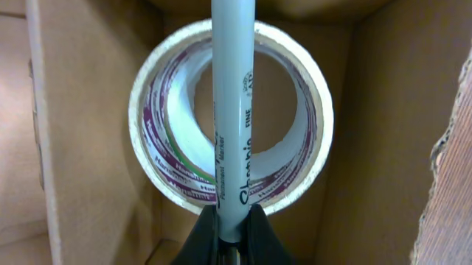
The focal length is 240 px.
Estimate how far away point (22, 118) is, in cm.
18.3
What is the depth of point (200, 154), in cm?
15.1
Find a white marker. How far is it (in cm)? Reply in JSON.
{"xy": [233, 12], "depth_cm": 6.1}
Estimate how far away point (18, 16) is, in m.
0.163
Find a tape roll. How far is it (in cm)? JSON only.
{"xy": [174, 149], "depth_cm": 13.1}
